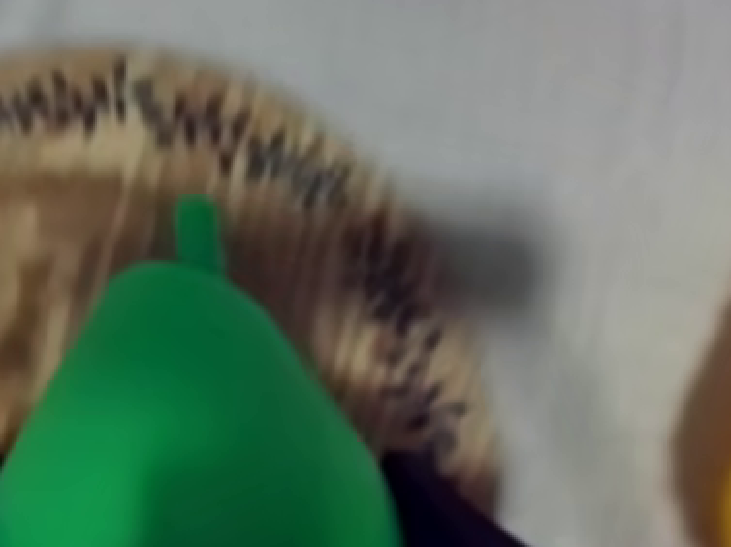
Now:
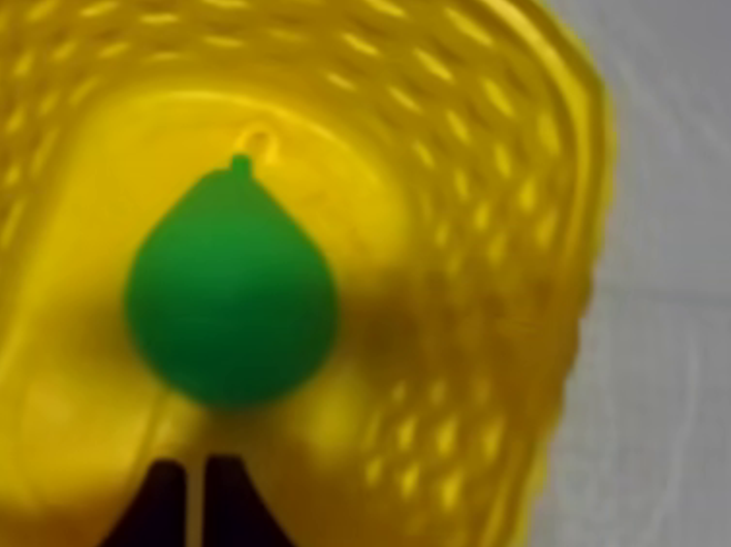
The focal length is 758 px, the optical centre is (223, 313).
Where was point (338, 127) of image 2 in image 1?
out of view
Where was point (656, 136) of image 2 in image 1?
out of view
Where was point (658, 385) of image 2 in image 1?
out of view
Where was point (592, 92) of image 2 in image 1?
out of view
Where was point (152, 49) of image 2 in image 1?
out of view
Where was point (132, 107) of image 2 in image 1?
out of view
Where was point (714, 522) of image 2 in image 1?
out of view
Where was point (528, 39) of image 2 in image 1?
out of view
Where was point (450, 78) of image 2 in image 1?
out of view
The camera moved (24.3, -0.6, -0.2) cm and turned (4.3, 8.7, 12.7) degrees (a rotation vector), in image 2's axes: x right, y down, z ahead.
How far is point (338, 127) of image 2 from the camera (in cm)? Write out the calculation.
Match in image 1: out of view, so can't triangulate
Estimated depth ≈ 26.6 cm
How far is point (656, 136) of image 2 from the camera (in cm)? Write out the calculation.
Match in image 1: out of view, so can't triangulate
Estimated depth ≈ 27.5 cm
